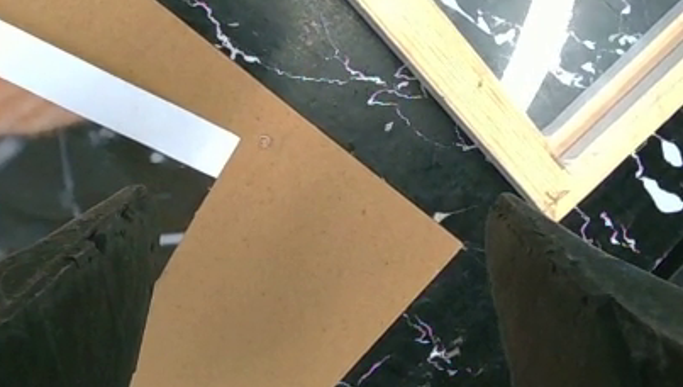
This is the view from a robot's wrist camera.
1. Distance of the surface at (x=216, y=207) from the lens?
The camera is separated from the surface at (x=216, y=207) by 9.8 inches.
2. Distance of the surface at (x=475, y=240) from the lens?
The camera is separated from the surface at (x=475, y=240) by 11.2 inches.
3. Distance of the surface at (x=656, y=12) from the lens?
The camera is separated from the surface at (x=656, y=12) by 10.5 inches.
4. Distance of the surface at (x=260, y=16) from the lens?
The camera is separated from the surface at (x=260, y=16) by 9.1 inches.
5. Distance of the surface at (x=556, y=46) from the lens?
The camera is separated from the surface at (x=556, y=46) by 10.3 inches.
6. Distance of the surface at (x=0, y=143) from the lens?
The camera is separated from the surface at (x=0, y=143) by 8.8 inches.
